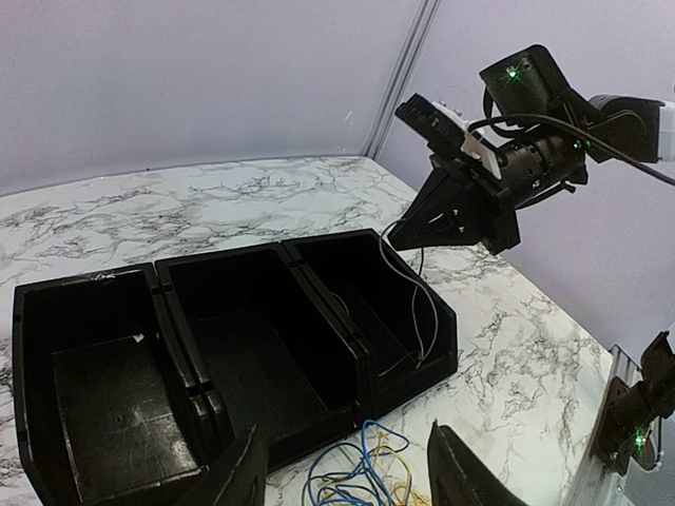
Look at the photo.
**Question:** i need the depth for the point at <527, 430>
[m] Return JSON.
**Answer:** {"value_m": 0.34}

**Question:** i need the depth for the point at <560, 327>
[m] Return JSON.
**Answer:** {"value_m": 0.52}

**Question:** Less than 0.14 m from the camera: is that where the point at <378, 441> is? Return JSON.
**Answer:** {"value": false}

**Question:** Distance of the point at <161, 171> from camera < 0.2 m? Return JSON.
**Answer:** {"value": false}

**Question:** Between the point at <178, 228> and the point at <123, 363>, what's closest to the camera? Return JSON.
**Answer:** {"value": "point at <123, 363>"}

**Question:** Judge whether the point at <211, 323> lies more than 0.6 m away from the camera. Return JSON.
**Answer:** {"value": false}

